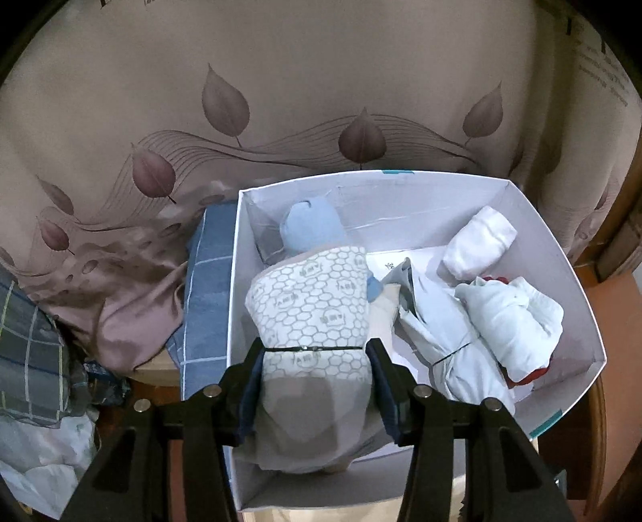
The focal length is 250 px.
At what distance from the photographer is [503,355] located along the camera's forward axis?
0.151 meters

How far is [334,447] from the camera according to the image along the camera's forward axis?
8.5 centimetres

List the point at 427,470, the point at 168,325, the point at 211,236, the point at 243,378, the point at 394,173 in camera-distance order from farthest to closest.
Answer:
the point at 168,325, the point at 211,236, the point at 394,173, the point at 243,378, the point at 427,470

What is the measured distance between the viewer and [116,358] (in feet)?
1.343

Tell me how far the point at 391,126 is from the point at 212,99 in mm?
192

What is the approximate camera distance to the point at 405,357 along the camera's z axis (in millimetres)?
216

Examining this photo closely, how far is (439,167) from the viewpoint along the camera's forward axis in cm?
28.7

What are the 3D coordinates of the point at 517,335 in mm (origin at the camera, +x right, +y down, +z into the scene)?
(158, 46, 144)

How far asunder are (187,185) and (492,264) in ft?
1.348

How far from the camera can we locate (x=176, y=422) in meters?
0.061

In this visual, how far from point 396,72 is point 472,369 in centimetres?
27.0

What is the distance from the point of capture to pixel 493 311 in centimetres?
16.2

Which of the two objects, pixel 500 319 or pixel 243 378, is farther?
pixel 500 319

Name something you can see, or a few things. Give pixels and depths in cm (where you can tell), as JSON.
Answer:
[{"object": "white box", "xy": [574, 284]}, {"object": "pale blue roll", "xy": [311, 229], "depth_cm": 18.2}, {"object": "honeycomb-print roll", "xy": [311, 309]}]

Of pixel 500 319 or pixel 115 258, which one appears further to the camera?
pixel 115 258

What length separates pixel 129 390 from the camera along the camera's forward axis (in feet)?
1.901

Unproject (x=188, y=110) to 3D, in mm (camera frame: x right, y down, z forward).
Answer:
(-138, -178, 193)

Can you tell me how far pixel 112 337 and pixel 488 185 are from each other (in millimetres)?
738
